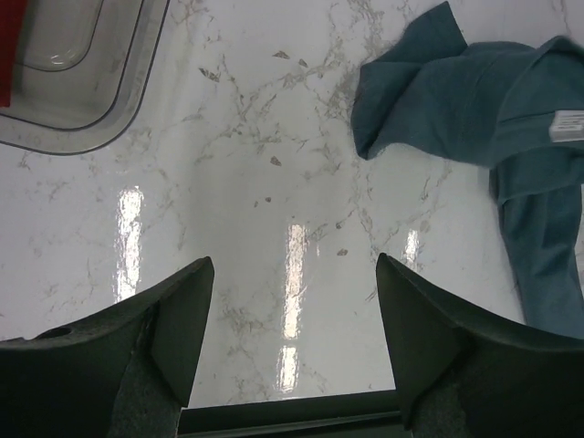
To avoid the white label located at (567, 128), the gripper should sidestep left.
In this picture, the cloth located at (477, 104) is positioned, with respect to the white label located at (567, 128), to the left.
